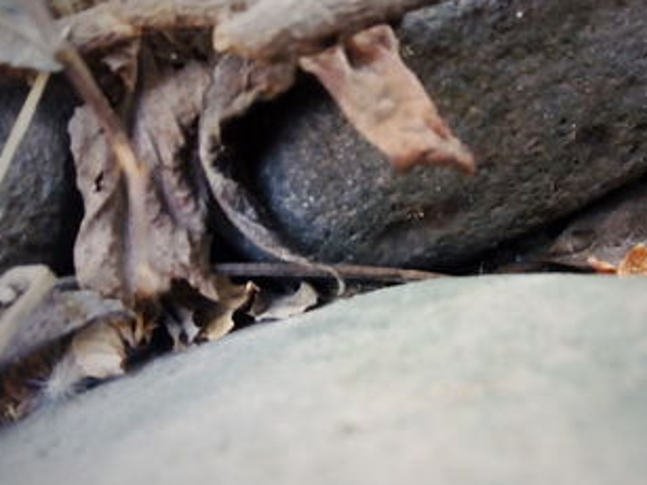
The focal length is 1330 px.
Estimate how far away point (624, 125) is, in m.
0.244
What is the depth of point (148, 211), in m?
0.228
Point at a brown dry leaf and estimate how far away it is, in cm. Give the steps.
Pixel: (152, 209)
Opposite edges: (131, 300), (159, 76)
Size in pixels = √((159 − 131)² + (300 − 76)²) = 226 px
Physical size ≈ 3.9 cm
Depth = focal length × physical size / size in pixels = 1330 × 3.9 / 226 = 23.0 cm
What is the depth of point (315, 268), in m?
0.235
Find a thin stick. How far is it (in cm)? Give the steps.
Pixel: (325, 273)
Opposite edges: (213, 266), (445, 277)
Size in pixels = √((445 − 213)² + (277 − 266)²) = 232 px
Physical size ≈ 4.1 cm
Depth = focal length × physical size / size in pixels = 1330 × 4.1 / 232 = 23.5 cm
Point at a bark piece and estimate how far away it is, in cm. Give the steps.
Pixel: (388, 102)
Opposite edges: (334, 47), (468, 173)
Size in pixels = √((468 − 334)² + (173 − 47)²) = 184 px
Physical size ≈ 2.7 cm
Depth = focal length × physical size / size in pixels = 1330 × 2.7 / 184 = 19.5 cm
